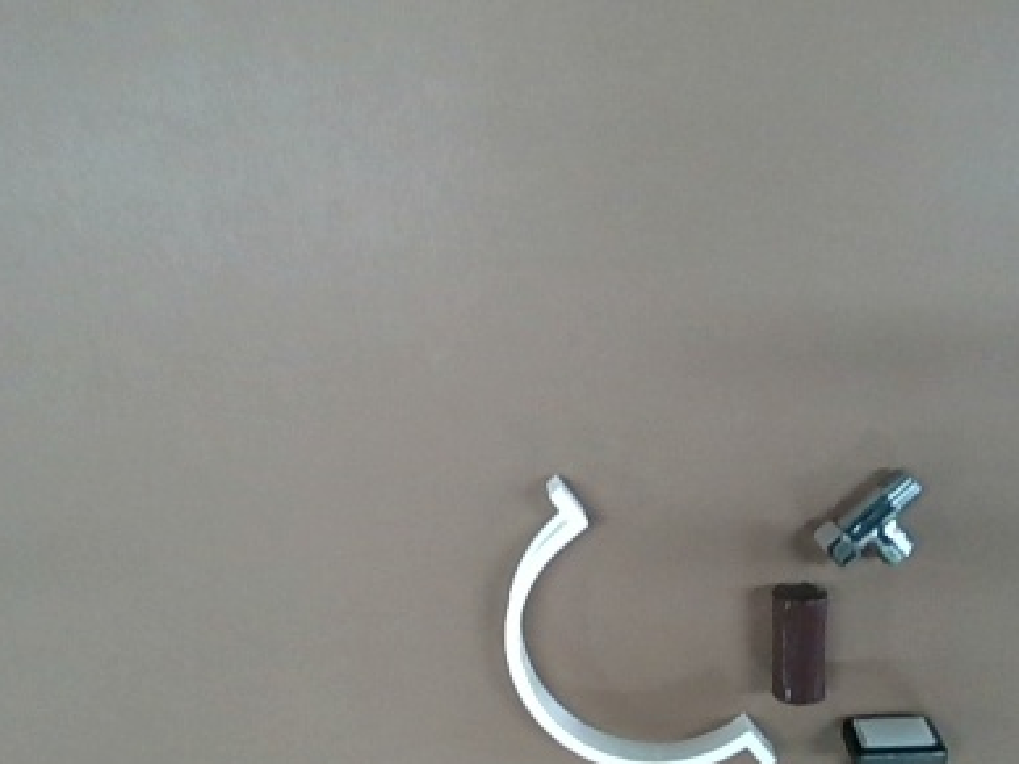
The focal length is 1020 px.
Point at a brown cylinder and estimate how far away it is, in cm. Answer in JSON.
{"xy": [797, 644], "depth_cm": 54.3}
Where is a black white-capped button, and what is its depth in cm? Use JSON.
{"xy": [891, 754], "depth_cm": 55.6}
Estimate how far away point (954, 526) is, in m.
0.55
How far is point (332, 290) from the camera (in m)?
0.52
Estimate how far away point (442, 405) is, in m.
0.54
